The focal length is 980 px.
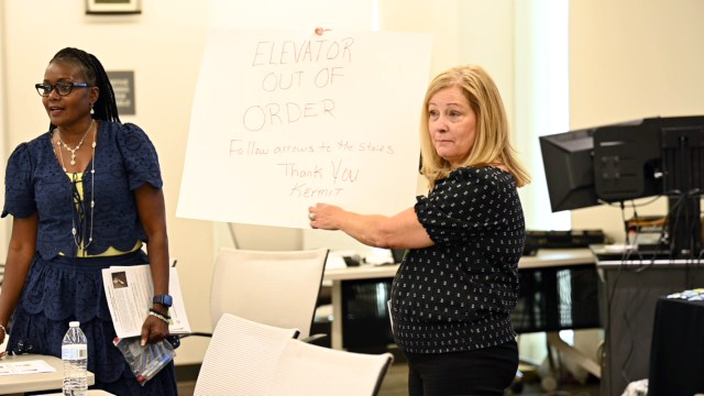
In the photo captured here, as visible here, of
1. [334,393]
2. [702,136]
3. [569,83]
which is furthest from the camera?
[569,83]

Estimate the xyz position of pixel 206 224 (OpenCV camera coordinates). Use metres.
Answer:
(-0.87, 0.16, 5.86)

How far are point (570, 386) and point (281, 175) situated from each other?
11.2 ft

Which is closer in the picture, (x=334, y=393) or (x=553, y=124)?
(x=334, y=393)

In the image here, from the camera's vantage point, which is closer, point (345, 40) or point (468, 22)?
point (345, 40)

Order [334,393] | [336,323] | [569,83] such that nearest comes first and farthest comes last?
[334,393], [336,323], [569,83]

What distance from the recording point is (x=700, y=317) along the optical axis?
145 inches

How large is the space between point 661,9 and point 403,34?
10.8 feet

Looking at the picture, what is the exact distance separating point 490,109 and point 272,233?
3709 millimetres

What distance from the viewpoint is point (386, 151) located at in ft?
9.43

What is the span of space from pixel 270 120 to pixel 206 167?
24cm

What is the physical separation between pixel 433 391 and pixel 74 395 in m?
0.87

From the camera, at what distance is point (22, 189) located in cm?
297

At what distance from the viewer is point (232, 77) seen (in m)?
3.02

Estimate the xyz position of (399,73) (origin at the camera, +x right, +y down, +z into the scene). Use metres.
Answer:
(0.14, -0.37, 2.92)

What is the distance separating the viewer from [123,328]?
2.88 metres

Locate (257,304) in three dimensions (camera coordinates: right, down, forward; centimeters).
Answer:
(-38, 43, 399)

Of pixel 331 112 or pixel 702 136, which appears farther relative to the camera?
pixel 702 136

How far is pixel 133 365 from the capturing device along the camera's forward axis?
9.53ft

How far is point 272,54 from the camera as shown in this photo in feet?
9.85

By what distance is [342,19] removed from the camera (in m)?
6.02

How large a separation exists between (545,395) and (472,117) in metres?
3.42

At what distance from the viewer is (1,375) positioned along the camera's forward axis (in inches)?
100
